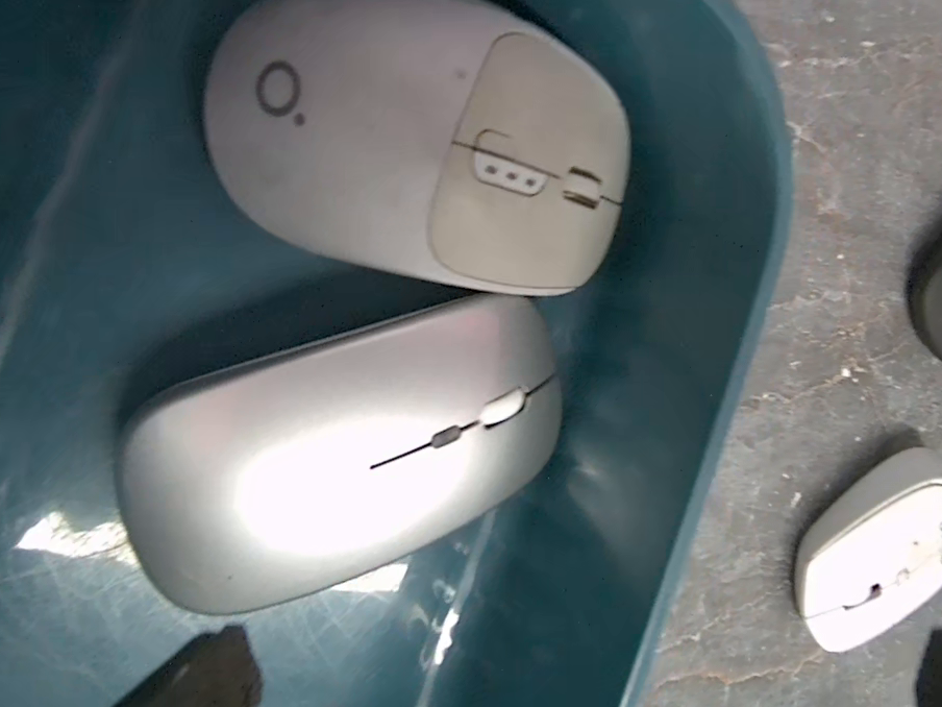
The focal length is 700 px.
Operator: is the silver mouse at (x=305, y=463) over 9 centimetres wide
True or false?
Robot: false
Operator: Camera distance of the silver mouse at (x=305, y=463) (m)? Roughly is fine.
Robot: 0.16 metres
